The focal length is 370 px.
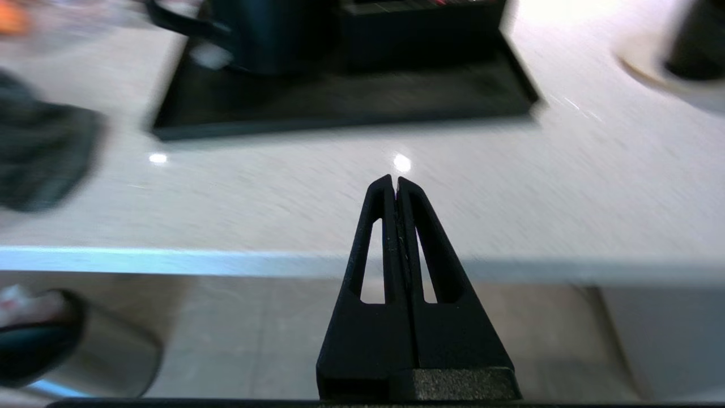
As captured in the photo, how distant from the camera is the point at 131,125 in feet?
1.139

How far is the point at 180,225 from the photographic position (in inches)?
11.16

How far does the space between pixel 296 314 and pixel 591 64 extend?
3.446 ft

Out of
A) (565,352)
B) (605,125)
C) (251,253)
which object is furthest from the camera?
(565,352)

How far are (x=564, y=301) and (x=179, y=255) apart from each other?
3.911ft

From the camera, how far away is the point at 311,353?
1.125m

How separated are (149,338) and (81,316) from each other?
295 mm

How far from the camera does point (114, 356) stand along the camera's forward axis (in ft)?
3.060

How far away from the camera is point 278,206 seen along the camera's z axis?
29.1cm

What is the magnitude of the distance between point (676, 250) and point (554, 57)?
0.241m

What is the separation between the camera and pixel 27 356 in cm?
76.4

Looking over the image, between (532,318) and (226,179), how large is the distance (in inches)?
43.16

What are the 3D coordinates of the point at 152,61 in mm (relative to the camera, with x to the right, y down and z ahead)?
(-228, -164, 405)

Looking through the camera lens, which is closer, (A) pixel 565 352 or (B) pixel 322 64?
(B) pixel 322 64

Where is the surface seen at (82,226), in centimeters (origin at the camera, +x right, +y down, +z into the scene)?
(-21.6, 1.3, 28.6)

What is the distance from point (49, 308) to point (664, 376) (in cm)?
145.3

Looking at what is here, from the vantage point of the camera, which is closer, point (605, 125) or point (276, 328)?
point (605, 125)

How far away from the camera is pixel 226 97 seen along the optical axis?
0.363m

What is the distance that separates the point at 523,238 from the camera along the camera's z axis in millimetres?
269

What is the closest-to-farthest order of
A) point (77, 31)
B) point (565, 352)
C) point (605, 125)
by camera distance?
point (605, 125)
point (77, 31)
point (565, 352)

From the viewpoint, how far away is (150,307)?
1230mm

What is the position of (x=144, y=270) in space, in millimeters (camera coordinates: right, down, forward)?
(-174, 49, 297)

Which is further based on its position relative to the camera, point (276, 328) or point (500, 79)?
point (276, 328)
